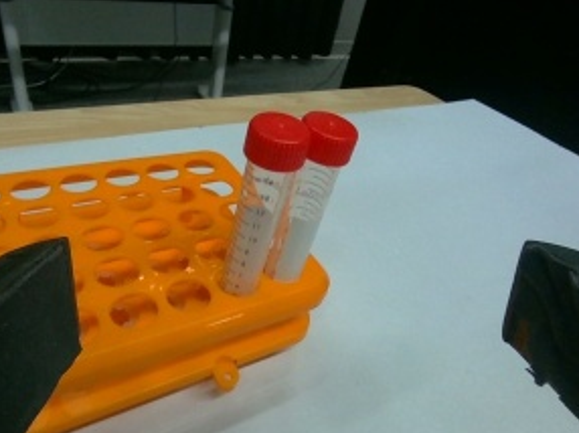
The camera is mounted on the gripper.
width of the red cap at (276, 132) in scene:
19 millimetres
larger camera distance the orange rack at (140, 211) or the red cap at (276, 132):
The orange rack
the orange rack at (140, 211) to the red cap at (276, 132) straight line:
100 millimetres
